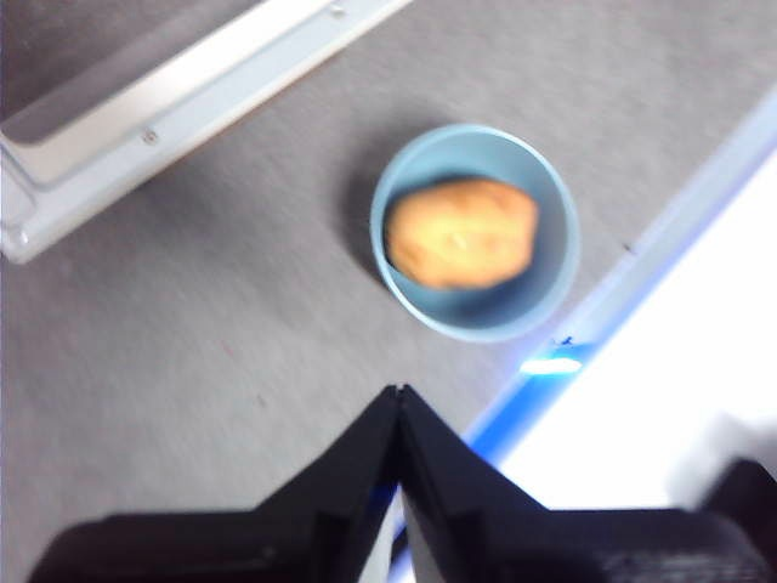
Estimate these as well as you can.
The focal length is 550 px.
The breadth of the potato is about 6 cm.
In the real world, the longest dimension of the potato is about 9 cm.
